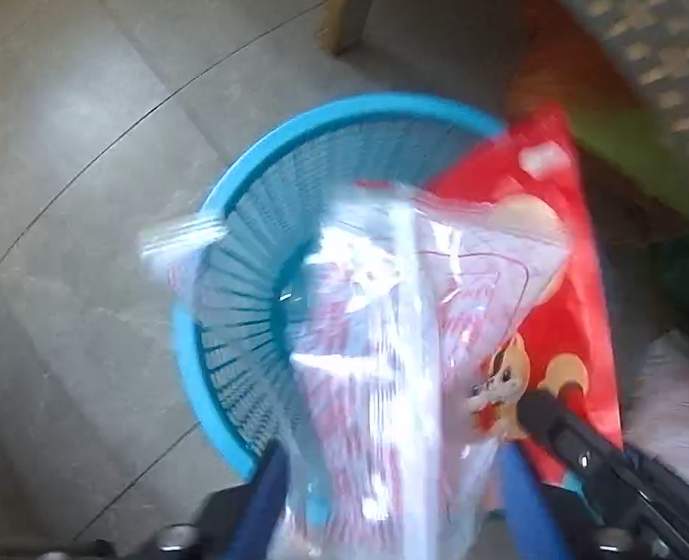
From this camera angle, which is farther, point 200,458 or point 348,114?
point 200,458

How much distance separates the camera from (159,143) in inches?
16.47

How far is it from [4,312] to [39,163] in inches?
6.60

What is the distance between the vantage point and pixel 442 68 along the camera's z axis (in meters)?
0.447

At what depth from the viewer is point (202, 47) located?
428 mm

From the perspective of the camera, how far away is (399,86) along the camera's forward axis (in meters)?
0.444

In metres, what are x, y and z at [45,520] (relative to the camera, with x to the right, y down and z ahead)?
(-0.361, 0.262, 0.381)

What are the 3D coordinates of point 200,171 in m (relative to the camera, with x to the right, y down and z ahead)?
(-0.143, -0.110, 0.421)

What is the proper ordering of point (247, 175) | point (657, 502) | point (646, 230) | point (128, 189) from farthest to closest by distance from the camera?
1. point (128, 189)
2. point (646, 230)
3. point (247, 175)
4. point (657, 502)

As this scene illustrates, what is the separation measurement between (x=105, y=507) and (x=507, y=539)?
0.451 m

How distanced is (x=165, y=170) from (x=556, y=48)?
383 millimetres

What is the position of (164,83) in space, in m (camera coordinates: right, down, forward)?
(-0.195, -0.214, 0.422)

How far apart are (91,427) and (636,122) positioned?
0.589 m

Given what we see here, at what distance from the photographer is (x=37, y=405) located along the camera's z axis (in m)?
0.393

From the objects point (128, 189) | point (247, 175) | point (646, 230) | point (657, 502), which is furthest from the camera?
point (128, 189)

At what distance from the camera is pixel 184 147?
16.57 inches

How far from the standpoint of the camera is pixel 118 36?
420 mm

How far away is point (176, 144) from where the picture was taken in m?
0.420

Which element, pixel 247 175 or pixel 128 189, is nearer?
pixel 247 175

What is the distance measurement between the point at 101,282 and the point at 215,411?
267mm

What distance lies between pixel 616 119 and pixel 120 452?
0.558m

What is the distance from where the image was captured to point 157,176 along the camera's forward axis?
16.40 inches

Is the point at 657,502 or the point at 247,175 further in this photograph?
the point at 247,175
